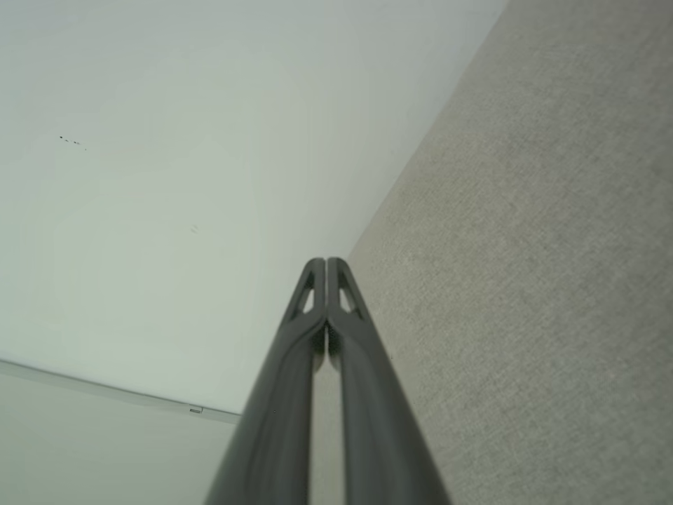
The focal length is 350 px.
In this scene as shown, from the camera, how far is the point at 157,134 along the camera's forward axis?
57.8 cm

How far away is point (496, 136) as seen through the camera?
0.264m

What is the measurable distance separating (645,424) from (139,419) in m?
1.186

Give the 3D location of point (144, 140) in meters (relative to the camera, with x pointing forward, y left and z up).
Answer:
(0.582, 0.337, 0.197)

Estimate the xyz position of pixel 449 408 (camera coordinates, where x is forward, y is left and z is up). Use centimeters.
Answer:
(21.3, -6.9, -9.6)

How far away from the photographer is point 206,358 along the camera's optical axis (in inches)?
35.05

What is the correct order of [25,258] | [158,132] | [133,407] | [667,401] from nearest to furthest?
1. [667,401]
2. [158,132]
3. [25,258]
4. [133,407]

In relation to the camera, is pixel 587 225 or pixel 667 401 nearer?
pixel 667 401

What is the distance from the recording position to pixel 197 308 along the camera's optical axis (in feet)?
2.605

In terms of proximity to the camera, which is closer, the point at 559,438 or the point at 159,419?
the point at 559,438

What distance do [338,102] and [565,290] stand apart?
487 millimetres

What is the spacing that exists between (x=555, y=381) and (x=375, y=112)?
1.666 feet

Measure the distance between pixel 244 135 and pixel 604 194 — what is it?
0.537m

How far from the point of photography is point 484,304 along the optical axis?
215 mm

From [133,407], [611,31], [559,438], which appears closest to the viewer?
[559,438]

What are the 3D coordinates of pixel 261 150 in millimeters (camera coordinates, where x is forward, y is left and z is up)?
(600, 134, 181)

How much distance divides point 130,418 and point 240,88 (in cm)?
97.7

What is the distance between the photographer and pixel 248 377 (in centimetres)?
93.6

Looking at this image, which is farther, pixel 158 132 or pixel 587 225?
pixel 158 132

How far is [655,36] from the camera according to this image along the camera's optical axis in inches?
6.69

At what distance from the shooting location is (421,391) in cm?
23.9

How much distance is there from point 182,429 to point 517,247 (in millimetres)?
1144

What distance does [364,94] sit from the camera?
1.834ft
